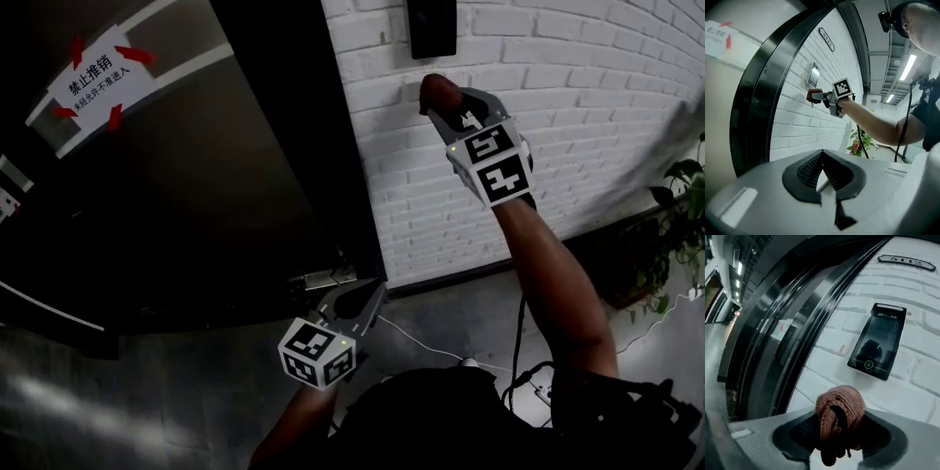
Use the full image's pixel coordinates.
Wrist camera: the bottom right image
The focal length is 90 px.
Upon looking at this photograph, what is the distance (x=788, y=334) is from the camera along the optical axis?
0.830ft

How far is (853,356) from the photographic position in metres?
0.147

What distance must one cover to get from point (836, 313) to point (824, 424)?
0.255 metres

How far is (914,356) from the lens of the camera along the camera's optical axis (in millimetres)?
107

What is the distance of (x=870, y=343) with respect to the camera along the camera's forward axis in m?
0.138

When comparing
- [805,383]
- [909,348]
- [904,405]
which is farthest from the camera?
[805,383]

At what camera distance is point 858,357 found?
0.141 m

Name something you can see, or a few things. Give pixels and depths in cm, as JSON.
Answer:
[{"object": "reddish-brown cloth", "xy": [840, 415], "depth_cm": 6.7}]

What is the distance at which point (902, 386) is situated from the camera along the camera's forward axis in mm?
104

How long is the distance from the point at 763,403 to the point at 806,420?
0.251 meters

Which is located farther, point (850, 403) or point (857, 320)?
point (857, 320)

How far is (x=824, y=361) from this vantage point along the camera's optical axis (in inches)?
8.14

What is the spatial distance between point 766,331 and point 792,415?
105.0 cm

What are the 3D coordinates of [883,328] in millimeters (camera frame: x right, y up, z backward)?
(109, 47, -134)

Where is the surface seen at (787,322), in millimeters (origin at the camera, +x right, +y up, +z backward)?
(-323, 277, -808)

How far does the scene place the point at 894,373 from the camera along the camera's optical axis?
0.391 feet

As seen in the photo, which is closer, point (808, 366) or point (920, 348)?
point (920, 348)

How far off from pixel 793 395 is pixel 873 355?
0.221 metres
